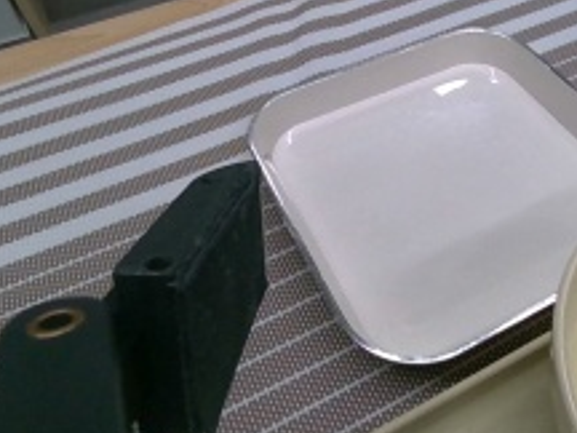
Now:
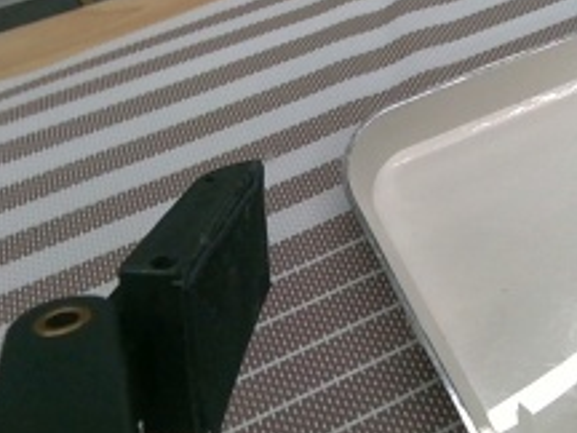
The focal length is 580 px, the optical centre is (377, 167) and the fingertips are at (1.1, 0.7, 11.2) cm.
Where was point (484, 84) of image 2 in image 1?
[356, 78]
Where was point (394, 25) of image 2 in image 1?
[298, 41]
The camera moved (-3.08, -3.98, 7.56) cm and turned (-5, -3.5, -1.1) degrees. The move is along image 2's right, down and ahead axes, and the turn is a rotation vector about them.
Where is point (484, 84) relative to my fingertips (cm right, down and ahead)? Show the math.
In image 1: (356, 78)
Lens distortion: small
Corrected for the turn = (356, 78) rotated by (5, 3.5, 1.1) degrees = (394, 25)
Shift in x = 394 − 484 = -90 px
Pixels from centre = 394 − 377 = 17 px
Depth = (focal length × move right − pixels from centre × move ahead) / shift = (580 × (-3.08) − 17 × 7.56) / (-90) = (-1786.4 − 128.52) / (-90) = -1914.92 / (-90) = 21.3 cm
Right of the camera = (x − centre x) × depth / focal length = (484 − 377) × 21.3 / 580 = 3.9 cm
Down from the camera = (y − centre y) × depth / focal length = (84 − 167) × 21.3 / 580 = -3.0 cm
From the fingertips = (right, down, depth) − fingertips = (3.9, -3.0, 21.3) − (1.1, 0.7, 11.2) = (2.8, -3.7, 10.1) cm
Would closing now pinch that exact spot? no
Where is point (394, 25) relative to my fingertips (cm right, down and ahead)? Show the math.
In image 1: (298, 41)
Lens distortion: small
Corrected for the turn = (298, 41) rotated by (5, 3.5, 1.1) degrees = (335, -13)
Shift in x = 335 − 394 = -59 px
Pixels from centre = 335 − 377 = -42 px
Depth = (focal length × move right − pixels from centre × move ahead) / shift = (580 × (-3.08) − (-42) × 7.56) / (-59) = (-1786.4 − (-317.52)) / (-59) = -1468.88 / (-59) = 24.9 cm
Right of the camera = (x − centre x) × depth / focal length = (394 − 377) × 24.9 / 580 = 0.7 cm
Down from the camera = (y − centre y) × depth / focal length = (25 − 167) × 24.9 / 580 = -6.1 cm
From the fingertips = (right, down, depth) − fingertips = (0.7, -6.1, 24.9) − (1.1, 0.7, 11.2) = (-0.4, -6.8, 13.7) cm
Would closing now pinch that exact spot? no
